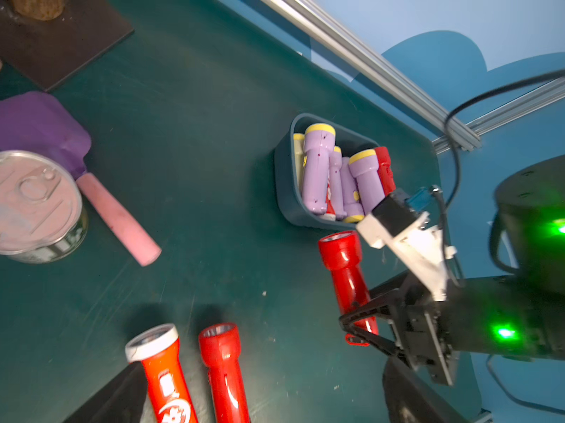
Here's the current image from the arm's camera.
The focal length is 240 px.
**Question:** on the wrist cam picture how far up or down is the metal can at (11, 205) from where the fingers aim
Round it.
**Answer:** Approximately 2cm up.

**Question:** In the image from the wrist camera, what shift lines the gripper up on the purple scoop at (36, 124)? Round it.
**Answer:** 22cm to the left and 7cm up, roughly.

**Question:** Determine whether the metal can at (11, 205) is positioned to the right of the gripper in the frame. Reply YES or NO.
**Answer:** NO

**Question:** Tell me whether the red-bodied flashlight at (384, 168) is left or right of the end effector.
**Answer:** Right, judging by the image.

**Question:** The storage box at (283, 184): nearer than 60cm to the end effector's fingertips? Reply YES or NO.
**Answer:** YES

